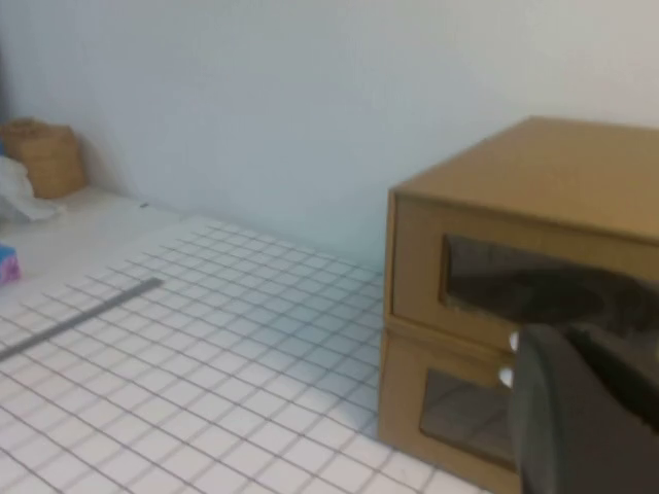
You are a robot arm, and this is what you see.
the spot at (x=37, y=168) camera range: 1368 millimeters
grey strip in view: yes
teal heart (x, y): teal heart not found
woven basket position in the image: (x=41, y=154)
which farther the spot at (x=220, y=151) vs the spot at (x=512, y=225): the spot at (x=220, y=151)
